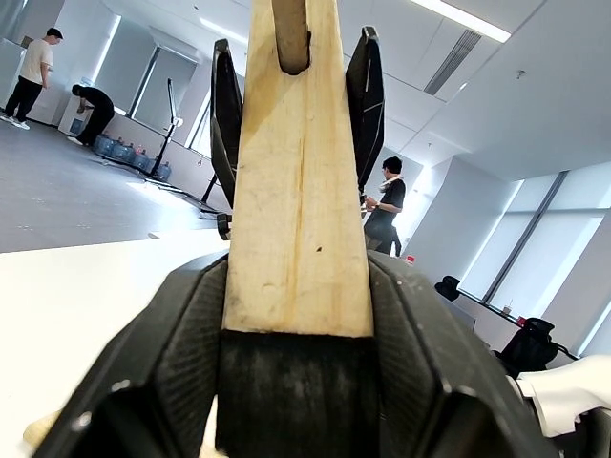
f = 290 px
Question: From the black foot cap seen at 291,381, how far is the crossbar seen at 289,33, in inches?
Answer: 4.2 inches

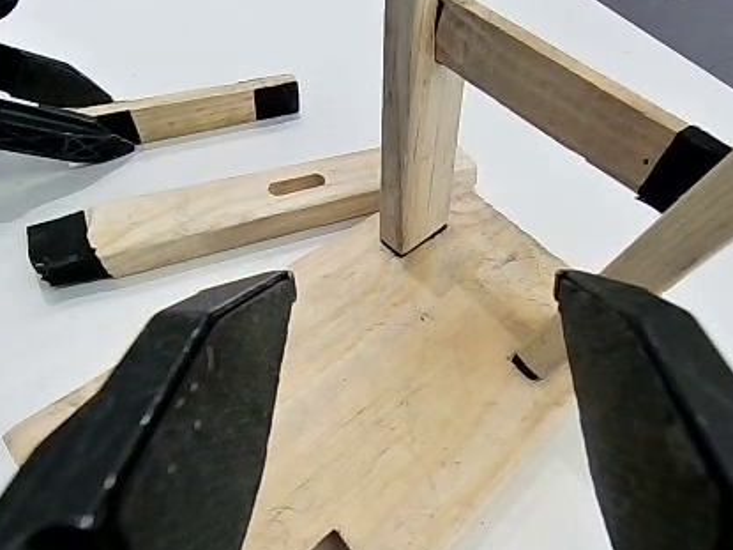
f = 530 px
Question: From the spot at 445,374, how far is the spot at 592,280, in inches?
Answer: 6.3 inches

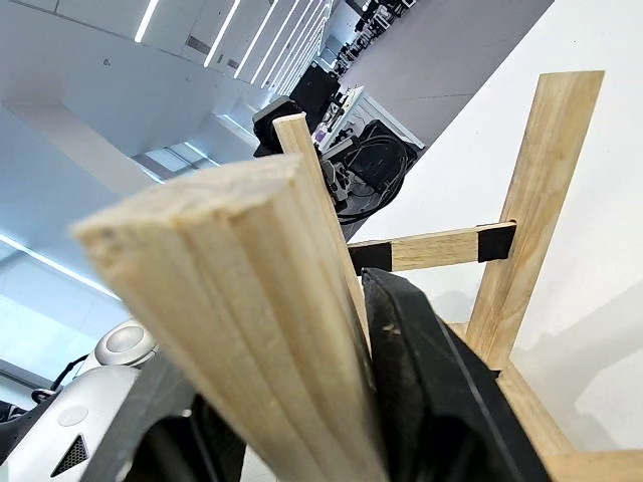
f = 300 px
Question: From the short crossbar seen at 432,248, how far is the spot at 556,110, in inches?
Answer: 3.5 inches

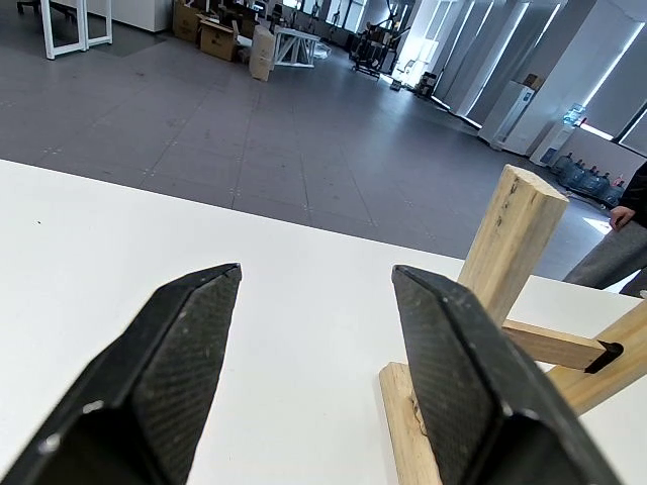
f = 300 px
Question: From the spot at 215,348, how far is the spot at 386,468, in inches?
Answer: 9.5 inches

